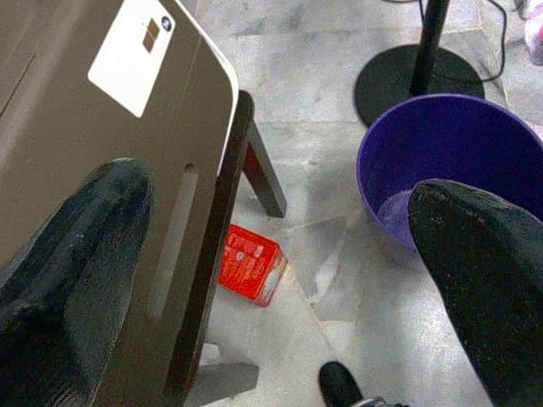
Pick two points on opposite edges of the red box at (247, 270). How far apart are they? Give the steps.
Actual size: about 10.9 cm
Edge pixels: (238, 292), (262, 236)
Apparent size = sqrt((262 - 238)^2 + (292 - 236)^2) = 61 px
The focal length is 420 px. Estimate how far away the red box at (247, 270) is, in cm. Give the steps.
Depth = focal length * actual size / apparent size = 420 * 10.9 / 61 = 75.0 cm
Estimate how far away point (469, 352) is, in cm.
8.0
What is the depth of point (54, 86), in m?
0.25
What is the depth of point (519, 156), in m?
0.62
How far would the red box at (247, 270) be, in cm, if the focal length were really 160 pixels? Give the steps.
Depth = focal length * actual size / apparent size = 160 * 10.9 / 61 = 28.6 cm
